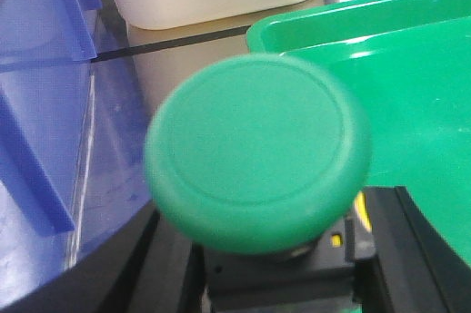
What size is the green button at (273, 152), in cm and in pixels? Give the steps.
Physical size ≈ 3.7 cm
Edge pixels: (145, 165), (370, 143)
Size in pixels = √((370 - 145)² + (165 - 143)²) = 226 px
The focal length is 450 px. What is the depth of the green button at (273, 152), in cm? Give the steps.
Distance from the camera = focal length · physical size / size in pixels = 450 · 3.7 / 226 = 7.4 cm
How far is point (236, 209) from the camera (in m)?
0.065
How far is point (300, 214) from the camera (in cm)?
6.5
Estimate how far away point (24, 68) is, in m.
0.243
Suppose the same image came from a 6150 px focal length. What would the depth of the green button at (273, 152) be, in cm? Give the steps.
Distance from the camera = focal length · physical size / size in pixels = 6150 · 3.7 / 226 = 100.7 cm
